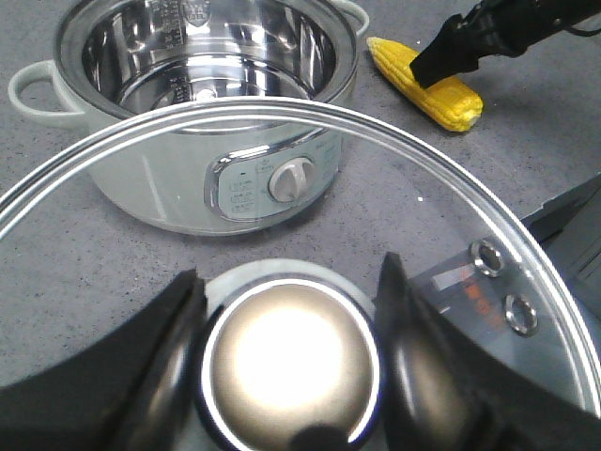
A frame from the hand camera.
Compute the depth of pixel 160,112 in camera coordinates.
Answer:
Roughly 16.1cm
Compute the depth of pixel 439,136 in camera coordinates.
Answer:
Roughly 52.7cm
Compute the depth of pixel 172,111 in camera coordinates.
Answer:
Roughly 16.2cm
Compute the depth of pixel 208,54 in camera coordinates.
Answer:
Roughly 49.0cm
